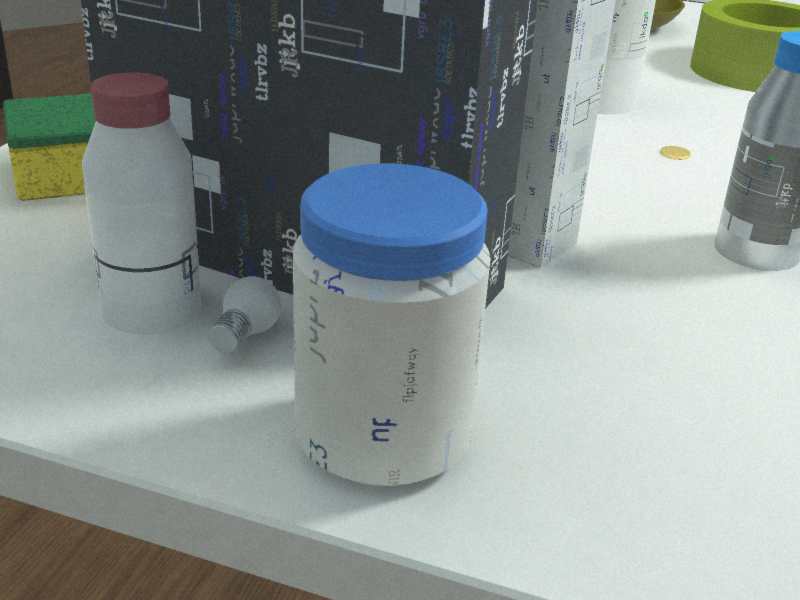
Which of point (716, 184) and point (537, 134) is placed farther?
point (716, 184)

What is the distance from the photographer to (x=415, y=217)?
303mm

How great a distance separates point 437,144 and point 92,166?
13.9cm

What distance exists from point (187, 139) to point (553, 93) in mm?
170

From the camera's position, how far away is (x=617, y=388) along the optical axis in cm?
40.1

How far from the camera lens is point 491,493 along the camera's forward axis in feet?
1.122

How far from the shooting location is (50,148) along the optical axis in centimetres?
51.6

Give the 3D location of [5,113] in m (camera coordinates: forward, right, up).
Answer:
(0.537, -0.221, 0.104)

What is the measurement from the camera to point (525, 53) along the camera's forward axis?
0.401 metres

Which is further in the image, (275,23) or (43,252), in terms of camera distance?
(43,252)

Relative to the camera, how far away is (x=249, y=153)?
427mm

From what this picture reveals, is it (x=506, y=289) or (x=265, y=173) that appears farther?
(x=506, y=289)

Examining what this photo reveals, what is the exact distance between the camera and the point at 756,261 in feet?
1.627

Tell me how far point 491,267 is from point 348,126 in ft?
0.314

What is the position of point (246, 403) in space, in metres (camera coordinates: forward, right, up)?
(0.380, -0.061, -0.041)

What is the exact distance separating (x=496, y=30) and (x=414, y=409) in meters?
0.149

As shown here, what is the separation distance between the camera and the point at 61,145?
518 mm

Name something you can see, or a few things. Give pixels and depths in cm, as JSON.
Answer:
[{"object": "jar", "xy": [388, 321], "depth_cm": 30.0}, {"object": "bulb", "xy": [245, 313], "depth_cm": 40.3}]
